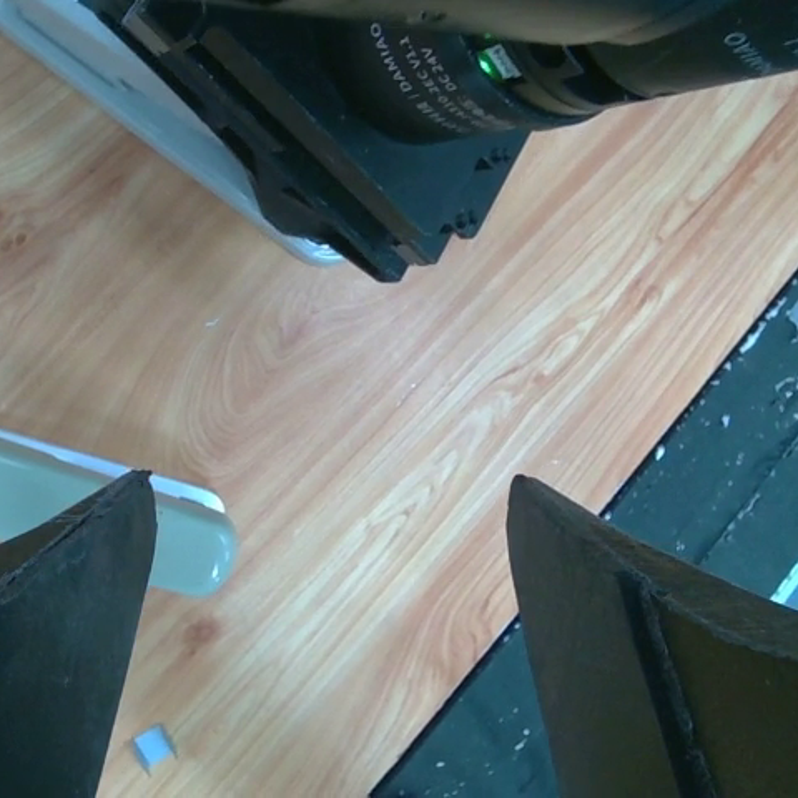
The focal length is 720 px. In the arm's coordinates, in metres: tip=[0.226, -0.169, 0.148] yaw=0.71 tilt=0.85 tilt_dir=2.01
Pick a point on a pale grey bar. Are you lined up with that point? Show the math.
Pale grey bar: at (9, 491)
Where the gripper would land if it went straight down: (225, 420)
Gap right in the picture ~ -0.075 m
Gap up in the picture ~ -0.016 m
Picture right, in the arm's axes = (cos(yaw), sin(yaw)) = (cos(0.71), sin(0.71)) = (0.758, 0.652)
Picture up, in the arm's axes = (-sin(yaw), cos(yaw)) = (-0.652, 0.758)
Move = gap right * picture right + gap up * picture up = -0.075 * (0.758, 0.652) + (-0.016) * (-0.652, 0.758) = (-0.046, -0.061) m
Target = tip + move = (0.226, -0.169) + (-0.046, -0.061) = (0.180, -0.230) m
Length of the move = sqrt((-0.046)**2 + (-0.061)**2) = 0.076 m
Lined up (within 0.02 m)? 0.076 >= 0.02, so no
